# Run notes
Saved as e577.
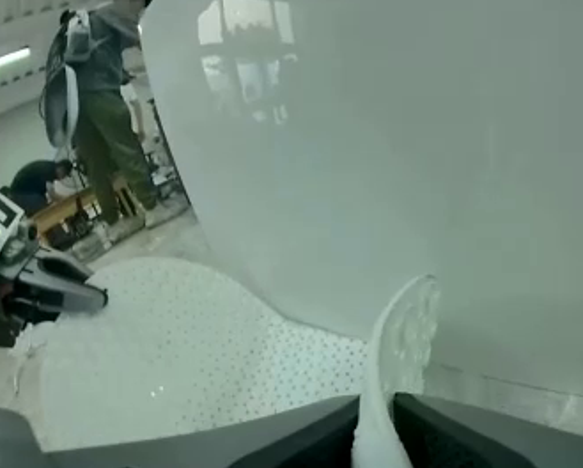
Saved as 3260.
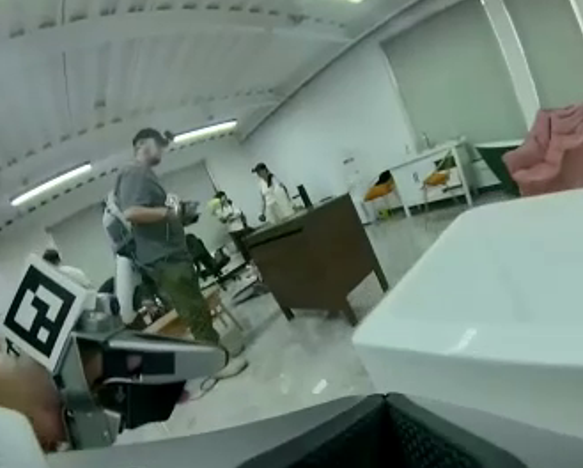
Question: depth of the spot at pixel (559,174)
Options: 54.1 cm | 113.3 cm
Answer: 113.3 cm

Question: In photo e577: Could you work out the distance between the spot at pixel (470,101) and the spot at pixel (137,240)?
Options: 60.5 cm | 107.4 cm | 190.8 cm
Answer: 190.8 cm

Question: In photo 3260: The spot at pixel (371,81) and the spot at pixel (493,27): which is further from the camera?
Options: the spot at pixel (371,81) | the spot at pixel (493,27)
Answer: the spot at pixel (371,81)

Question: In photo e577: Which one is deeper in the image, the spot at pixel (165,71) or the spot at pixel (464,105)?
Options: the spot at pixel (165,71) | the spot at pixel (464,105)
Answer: the spot at pixel (165,71)

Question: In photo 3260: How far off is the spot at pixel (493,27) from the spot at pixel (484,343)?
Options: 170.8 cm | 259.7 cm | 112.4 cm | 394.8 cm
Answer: 394.8 cm

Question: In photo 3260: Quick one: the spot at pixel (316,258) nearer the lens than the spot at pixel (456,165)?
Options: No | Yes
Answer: Yes

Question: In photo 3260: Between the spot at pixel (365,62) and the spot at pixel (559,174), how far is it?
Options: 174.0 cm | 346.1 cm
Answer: 346.1 cm

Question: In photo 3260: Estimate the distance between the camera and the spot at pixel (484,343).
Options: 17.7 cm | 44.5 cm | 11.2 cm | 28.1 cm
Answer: 28.1 cm

